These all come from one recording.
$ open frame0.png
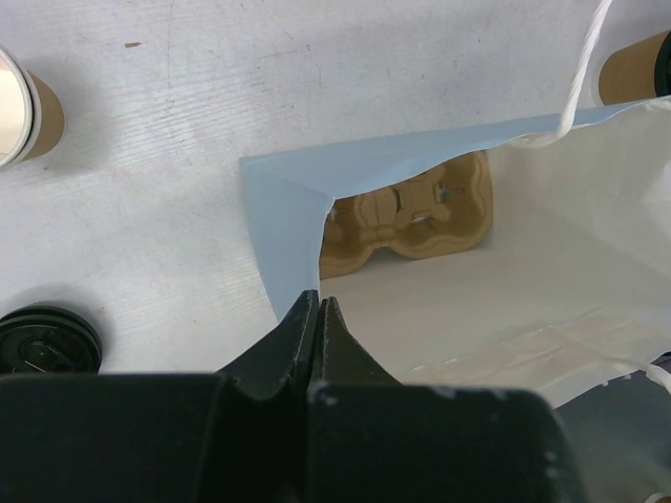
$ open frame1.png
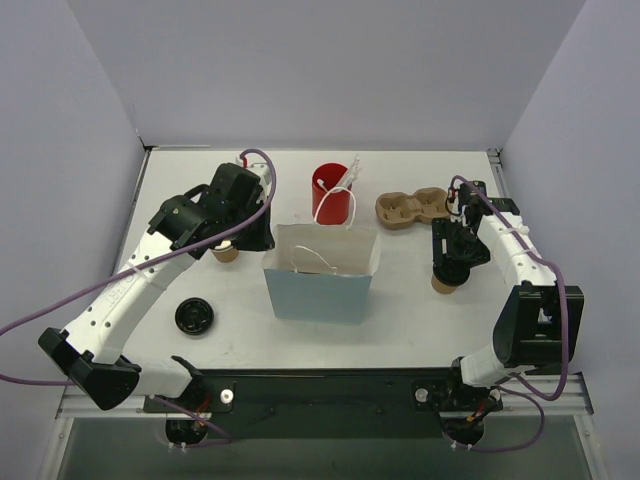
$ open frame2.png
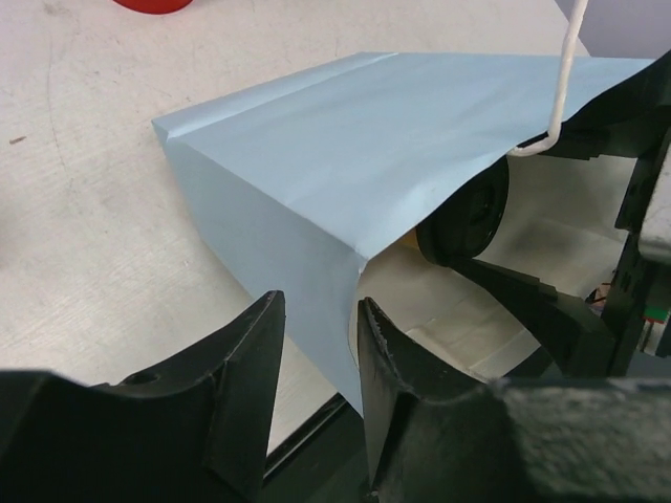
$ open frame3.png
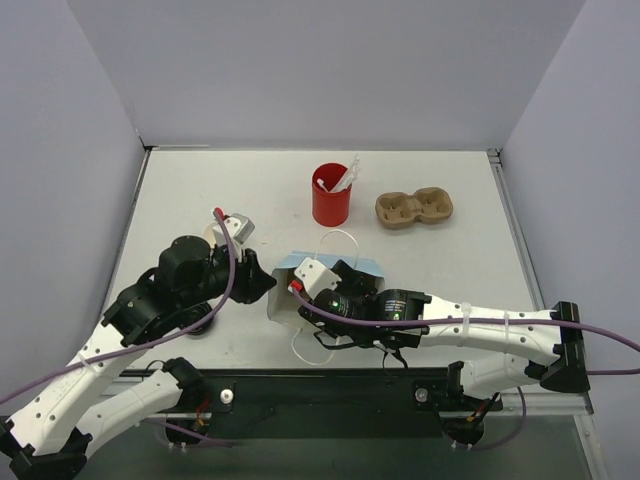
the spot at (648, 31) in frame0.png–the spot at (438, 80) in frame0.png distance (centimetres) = 26.4
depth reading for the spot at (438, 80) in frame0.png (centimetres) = 40.8
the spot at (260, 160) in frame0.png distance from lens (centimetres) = 37.7
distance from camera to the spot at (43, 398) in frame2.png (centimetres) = 3.5
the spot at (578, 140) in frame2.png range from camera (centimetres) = 19.6
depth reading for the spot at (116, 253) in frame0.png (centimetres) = 36.6
